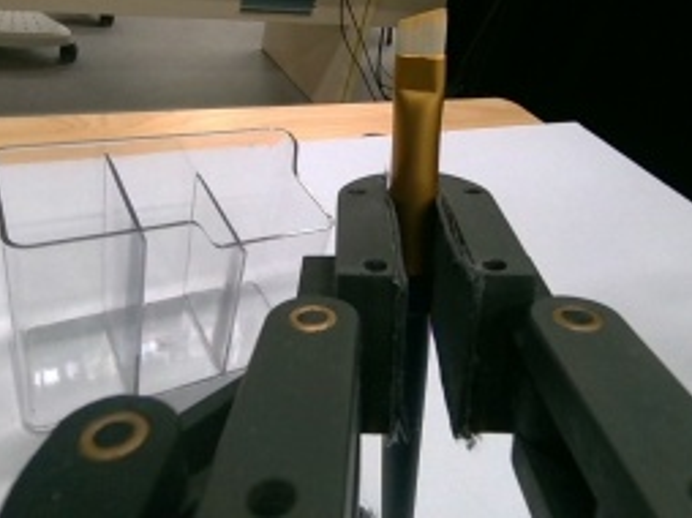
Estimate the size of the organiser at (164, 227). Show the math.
Physical size ≈ 12.0 cm
Edge pixels: (9, 290), (322, 250)
Size in pixels = √((322 − 9)² + (290 − 250)²) = 316 px
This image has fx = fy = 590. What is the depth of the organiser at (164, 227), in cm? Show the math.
Distance from the camera = focal length × physical size ÷ size in pixels = 590 × 12.0 ÷ 316 = 22.4 cm
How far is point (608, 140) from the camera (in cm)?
149.9
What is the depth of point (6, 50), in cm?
174.3
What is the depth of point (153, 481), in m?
0.050
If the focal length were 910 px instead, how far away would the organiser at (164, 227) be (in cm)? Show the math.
Distance from the camera = focal length × physical size ÷ size in pixels = 910 × 12.0 ÷ 316 = 34.6 cm
